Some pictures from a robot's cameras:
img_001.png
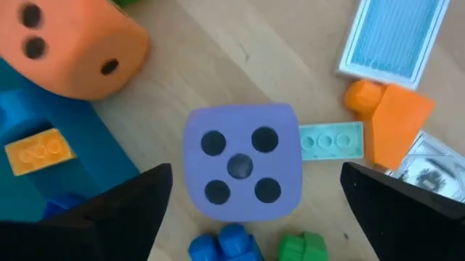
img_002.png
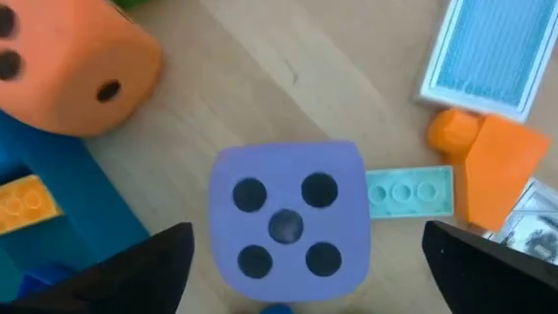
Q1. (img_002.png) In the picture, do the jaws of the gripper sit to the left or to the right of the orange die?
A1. right

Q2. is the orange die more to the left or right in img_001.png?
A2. left

